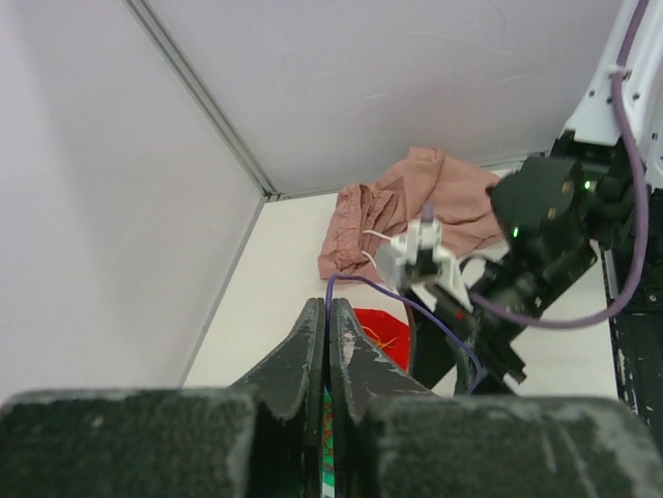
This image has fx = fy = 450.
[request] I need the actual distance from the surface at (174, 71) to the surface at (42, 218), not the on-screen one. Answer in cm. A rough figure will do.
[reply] 42
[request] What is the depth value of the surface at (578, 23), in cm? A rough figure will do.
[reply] 69
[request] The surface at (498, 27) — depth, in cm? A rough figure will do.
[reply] 73
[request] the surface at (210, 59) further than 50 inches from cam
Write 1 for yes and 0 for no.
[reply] 0
